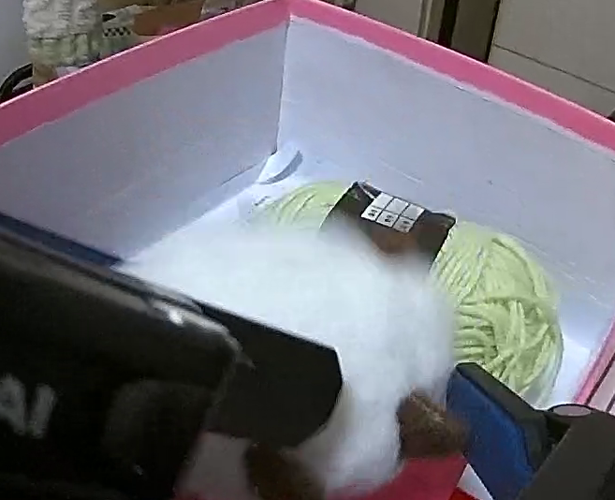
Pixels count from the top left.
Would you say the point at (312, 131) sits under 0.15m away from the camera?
no

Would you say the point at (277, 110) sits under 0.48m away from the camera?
yes

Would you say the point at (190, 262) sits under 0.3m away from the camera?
yes

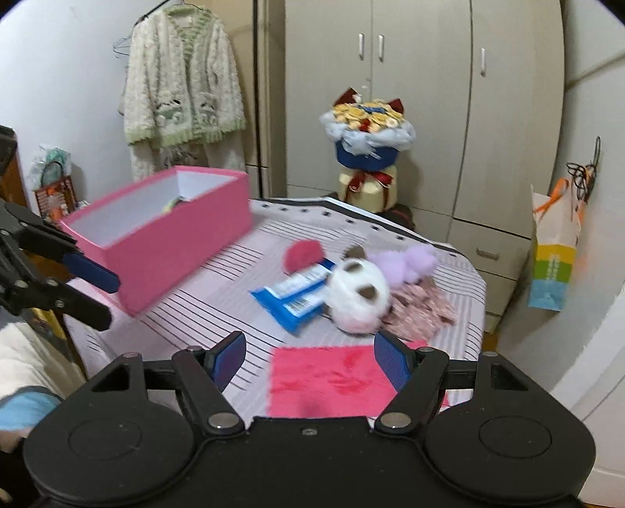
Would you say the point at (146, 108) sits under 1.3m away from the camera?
yes

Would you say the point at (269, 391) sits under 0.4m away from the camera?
yes

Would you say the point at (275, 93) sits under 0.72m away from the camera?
no

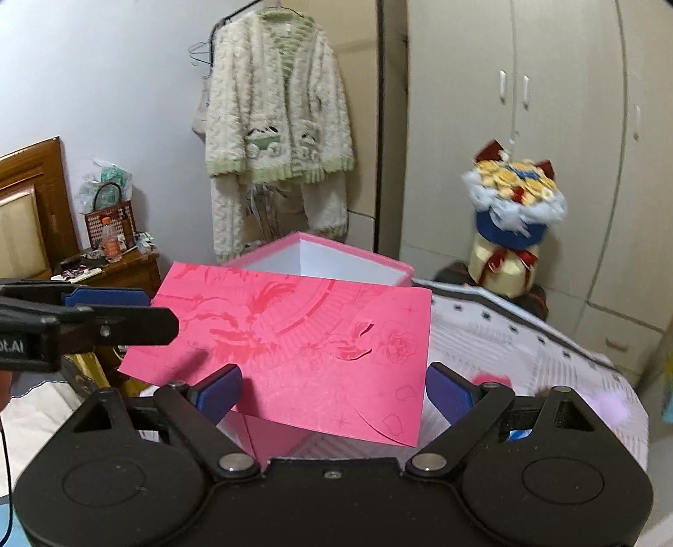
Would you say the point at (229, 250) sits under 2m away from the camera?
yes

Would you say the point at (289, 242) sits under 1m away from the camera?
yes

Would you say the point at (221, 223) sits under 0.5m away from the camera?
no

